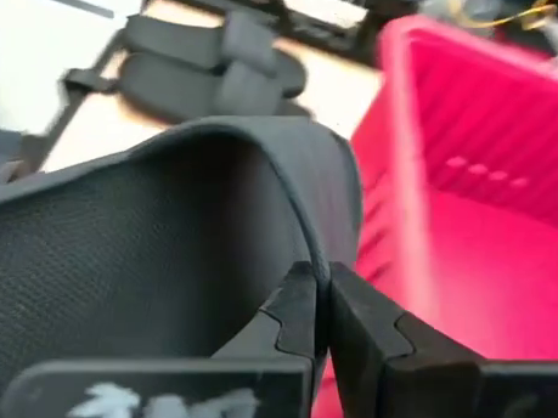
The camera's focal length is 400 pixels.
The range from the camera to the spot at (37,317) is 0.123 m.
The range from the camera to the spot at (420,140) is 0.460 m.
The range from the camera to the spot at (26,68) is 1.491 m.
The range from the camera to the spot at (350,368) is 0.077 m.
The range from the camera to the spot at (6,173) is 0.354 m.
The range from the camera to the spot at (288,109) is 0.530 m.
